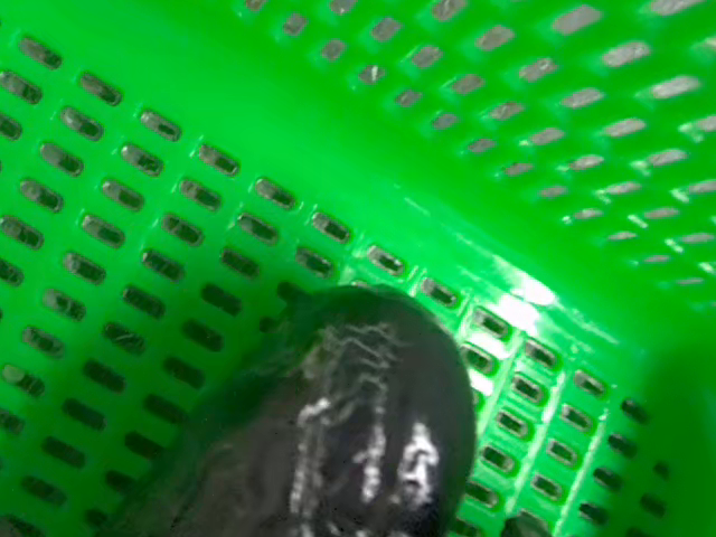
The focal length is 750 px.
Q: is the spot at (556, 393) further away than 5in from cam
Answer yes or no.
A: Yes
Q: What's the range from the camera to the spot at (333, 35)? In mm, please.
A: Maybe 112mm.
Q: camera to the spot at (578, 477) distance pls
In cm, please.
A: I'd estimate 15.7cm.
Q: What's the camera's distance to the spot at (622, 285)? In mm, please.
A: It's roughly 148mm from the lens.
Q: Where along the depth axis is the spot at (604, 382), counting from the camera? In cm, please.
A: Estimated at 15.7cm.
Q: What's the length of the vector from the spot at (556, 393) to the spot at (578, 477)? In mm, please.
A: It comes to 15mm.
